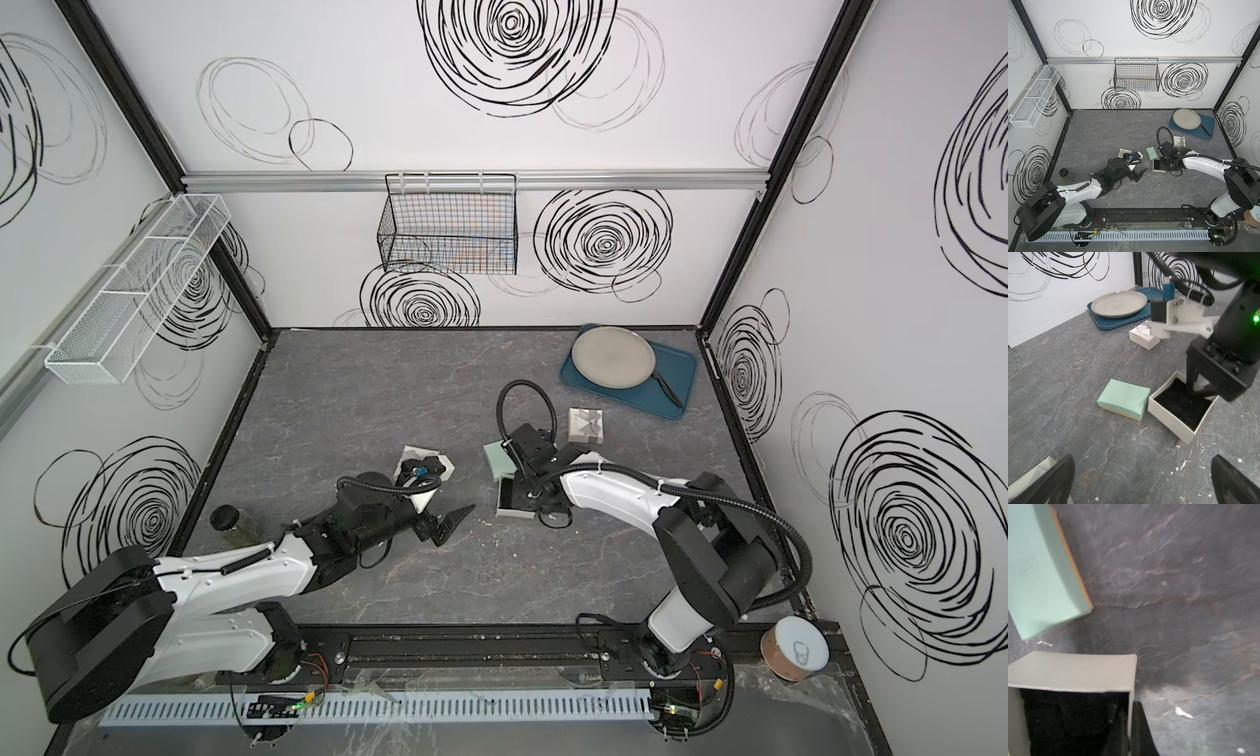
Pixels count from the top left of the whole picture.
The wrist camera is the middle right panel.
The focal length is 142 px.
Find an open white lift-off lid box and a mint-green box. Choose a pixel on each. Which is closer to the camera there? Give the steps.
Open white lift-off lid box: pixel (1170, 423), depth: about 19.5 cm
Mint-green box: pixel (1124, 400), depth: about 23.8 cm
Compare the depths: 19.5 < 23.8
Answer: open white lift-off lid box
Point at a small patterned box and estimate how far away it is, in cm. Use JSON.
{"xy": [1143, 336], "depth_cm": 36.6}
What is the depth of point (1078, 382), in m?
0.310
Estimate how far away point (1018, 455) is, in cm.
21.9
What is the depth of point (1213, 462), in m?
0.093
